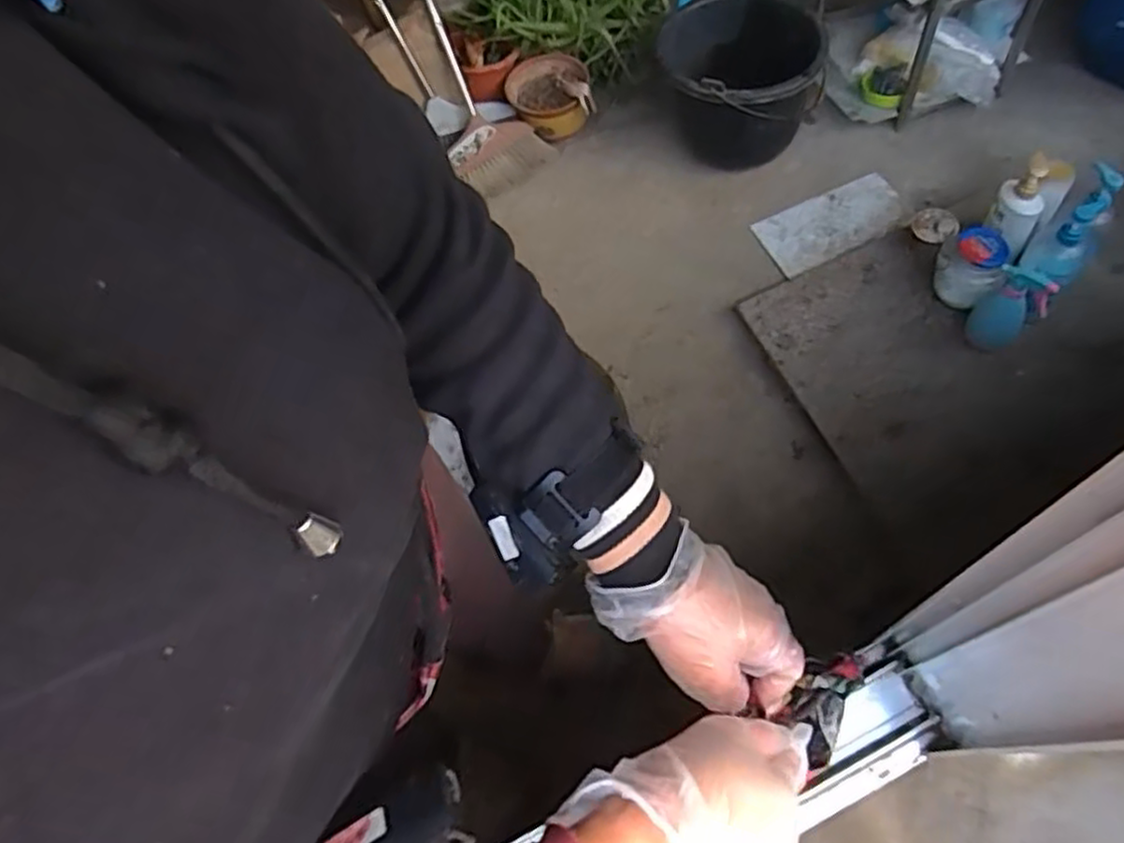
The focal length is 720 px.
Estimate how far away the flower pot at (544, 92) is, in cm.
162.8
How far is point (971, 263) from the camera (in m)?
1.23
